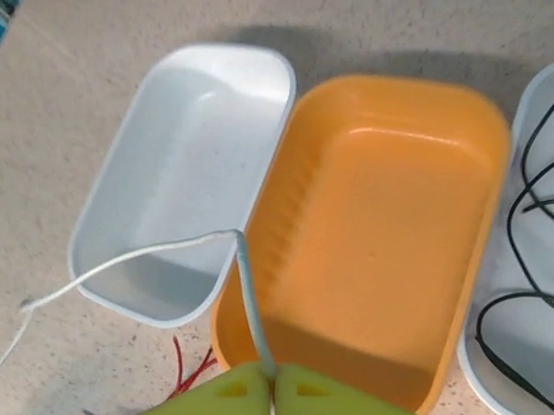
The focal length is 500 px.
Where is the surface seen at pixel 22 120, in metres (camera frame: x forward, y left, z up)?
(0.615, 0.319, 0.109)

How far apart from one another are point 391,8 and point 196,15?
22.2 cm

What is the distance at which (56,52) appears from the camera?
63.6 centimetres

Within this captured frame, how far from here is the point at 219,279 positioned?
1.181 feet

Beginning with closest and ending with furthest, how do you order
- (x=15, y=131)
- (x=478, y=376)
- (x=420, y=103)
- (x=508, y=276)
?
(x=478, y=376) < (x=508, y=276) < (x=420, y=103) < (x=15, y=131)

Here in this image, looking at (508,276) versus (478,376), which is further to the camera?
(508,276)

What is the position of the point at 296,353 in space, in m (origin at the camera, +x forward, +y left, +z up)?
(0.388, -0.015, -0.113)

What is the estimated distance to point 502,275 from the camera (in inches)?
13.91

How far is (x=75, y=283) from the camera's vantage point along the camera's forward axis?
41.0 centimetres

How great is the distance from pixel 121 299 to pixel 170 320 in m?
0.073

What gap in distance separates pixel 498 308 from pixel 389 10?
0.948ft

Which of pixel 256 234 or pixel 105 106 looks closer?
pixel 256 234

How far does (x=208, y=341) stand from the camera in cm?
42.4

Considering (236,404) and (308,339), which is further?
(308,339)

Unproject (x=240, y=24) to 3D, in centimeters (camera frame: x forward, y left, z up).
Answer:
(53.6, 4.0, 19.7)

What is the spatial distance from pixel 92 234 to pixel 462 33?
372mm

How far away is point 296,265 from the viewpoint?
0.412 meters

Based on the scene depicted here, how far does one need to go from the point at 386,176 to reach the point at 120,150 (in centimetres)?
23.8

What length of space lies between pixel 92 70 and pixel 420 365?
0.494 metres

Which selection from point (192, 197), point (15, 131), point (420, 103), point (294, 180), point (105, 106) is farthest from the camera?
point (15, 131)

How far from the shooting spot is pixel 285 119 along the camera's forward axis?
38.7 cm

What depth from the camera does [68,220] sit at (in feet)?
1.736

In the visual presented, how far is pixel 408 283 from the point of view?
1.230 ft
